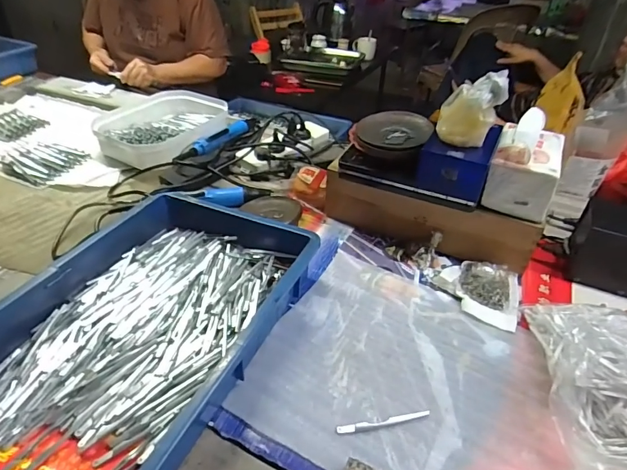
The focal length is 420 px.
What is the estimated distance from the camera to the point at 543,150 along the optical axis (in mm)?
595

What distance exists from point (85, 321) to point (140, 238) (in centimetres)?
16.6

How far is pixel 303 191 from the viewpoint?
2.547ft

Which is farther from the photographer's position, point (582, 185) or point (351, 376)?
point (582, 185)

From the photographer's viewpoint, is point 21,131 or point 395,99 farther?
point 395,99

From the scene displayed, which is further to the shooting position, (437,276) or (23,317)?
(437,276)

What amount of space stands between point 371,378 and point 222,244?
0.997 feet

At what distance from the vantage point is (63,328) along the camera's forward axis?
51.9cm

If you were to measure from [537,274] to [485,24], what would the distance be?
1.74 metres

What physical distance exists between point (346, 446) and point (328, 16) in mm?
2346

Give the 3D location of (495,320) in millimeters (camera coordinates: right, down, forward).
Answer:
(253, 119, 582)

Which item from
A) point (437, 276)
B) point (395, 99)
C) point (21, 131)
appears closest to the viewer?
point (437, 276)

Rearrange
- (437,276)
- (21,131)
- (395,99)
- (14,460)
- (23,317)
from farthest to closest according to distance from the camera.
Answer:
(395,99) > (21,131) > (437,276) > (23,317) > (14,460)

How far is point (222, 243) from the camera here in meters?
0.66

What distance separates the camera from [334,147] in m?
0.92

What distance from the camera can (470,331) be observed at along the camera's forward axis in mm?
567

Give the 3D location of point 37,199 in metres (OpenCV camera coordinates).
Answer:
(-0.525, -0.067, 0.797)

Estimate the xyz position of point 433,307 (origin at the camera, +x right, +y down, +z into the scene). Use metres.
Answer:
(0.173, 0.105, 0.603)

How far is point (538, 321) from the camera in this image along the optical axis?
1.835ft

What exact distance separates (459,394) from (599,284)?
390 millimetres

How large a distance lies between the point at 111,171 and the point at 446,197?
0.68 m

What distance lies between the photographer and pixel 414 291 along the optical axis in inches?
24.64

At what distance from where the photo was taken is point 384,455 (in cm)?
43.0
